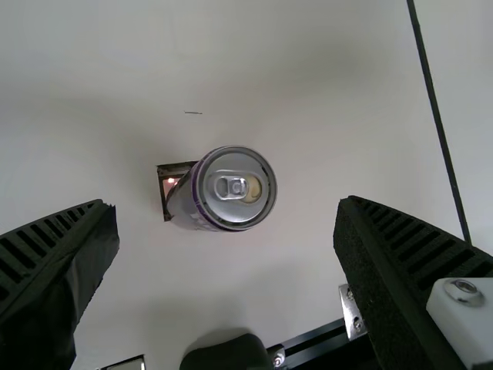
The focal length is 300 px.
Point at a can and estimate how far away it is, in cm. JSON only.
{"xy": [226, 193], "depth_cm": 19.2}
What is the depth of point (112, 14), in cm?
33.3
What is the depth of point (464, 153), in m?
0.533
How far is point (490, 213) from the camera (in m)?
0.537
